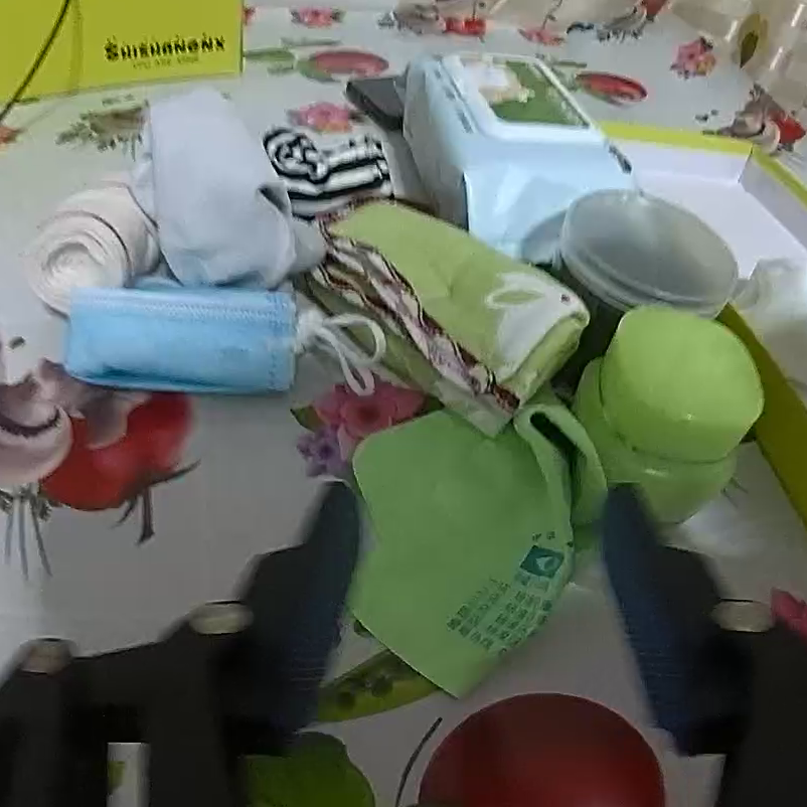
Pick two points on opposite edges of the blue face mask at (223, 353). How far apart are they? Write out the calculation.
Physical size ≈ 3.6 cm
Endpoints: (222, 392), (227, 287)
Apparent size = √((227 − 222)² + (392 − 287)²) = 105 px
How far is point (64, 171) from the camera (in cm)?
29.5
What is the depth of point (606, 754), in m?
0.14
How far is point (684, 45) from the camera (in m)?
0.56
